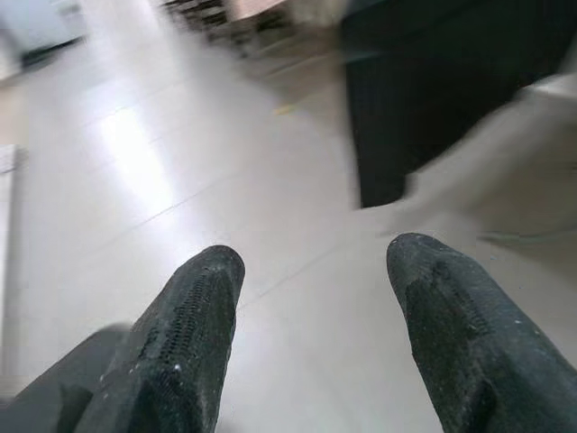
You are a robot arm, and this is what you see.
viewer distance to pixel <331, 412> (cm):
78.6
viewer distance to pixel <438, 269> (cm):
7.5
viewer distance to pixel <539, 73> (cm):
91.8
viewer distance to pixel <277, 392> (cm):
82.2
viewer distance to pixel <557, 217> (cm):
92.1
